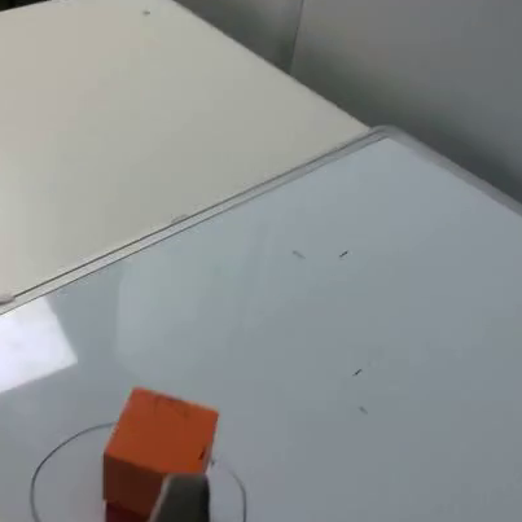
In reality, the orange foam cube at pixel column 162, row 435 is 5.1 cm wide.
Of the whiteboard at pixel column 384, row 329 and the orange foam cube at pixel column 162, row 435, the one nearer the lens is the orange foam cube.
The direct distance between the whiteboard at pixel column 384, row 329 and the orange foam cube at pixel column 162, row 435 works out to 28.0 cm.
